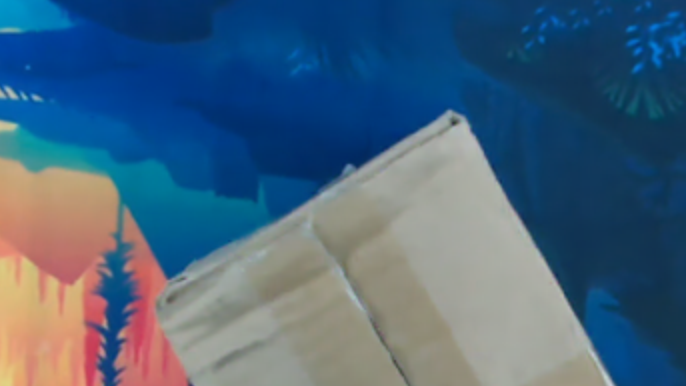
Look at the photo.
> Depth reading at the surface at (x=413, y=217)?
About 235mm.
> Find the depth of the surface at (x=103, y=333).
About 430mm.
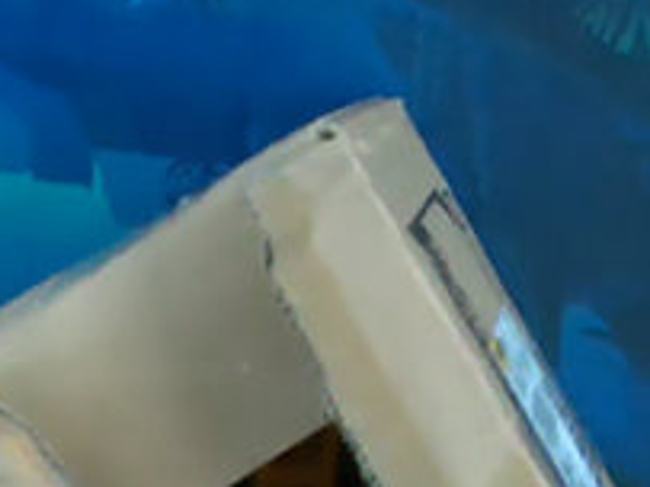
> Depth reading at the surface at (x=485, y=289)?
About 405mm.
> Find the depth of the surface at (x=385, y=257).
About 291mm.
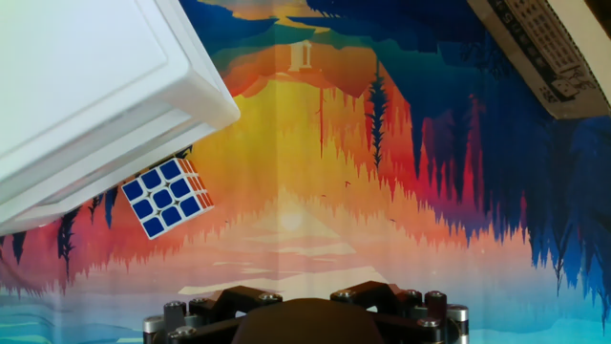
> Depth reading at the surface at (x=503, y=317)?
About 450mm.
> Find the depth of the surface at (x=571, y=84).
About 381mm.
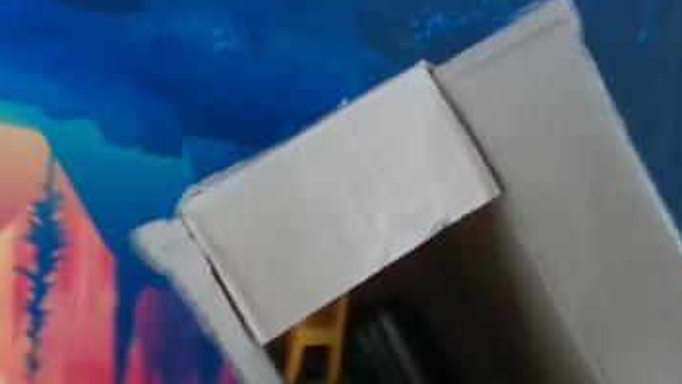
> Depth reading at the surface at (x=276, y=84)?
About 458mm.
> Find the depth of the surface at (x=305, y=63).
About 461mm.
